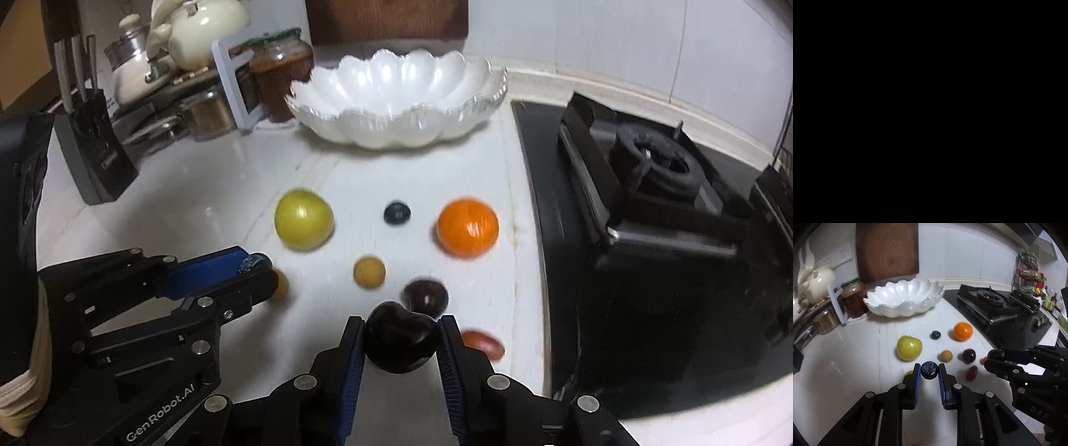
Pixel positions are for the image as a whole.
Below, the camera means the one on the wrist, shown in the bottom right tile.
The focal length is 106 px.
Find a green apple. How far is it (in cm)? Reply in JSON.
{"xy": [909, 347], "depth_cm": 17.5}
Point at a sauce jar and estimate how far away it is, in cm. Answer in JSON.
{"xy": [853, 300], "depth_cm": 27.4}
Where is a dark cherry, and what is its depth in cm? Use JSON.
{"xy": [969, 356], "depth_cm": 18.4}
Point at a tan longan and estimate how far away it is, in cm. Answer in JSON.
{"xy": [944, 356], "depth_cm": 18.9}
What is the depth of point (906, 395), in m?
0.072
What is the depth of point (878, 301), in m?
0.353
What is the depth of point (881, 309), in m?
0.238
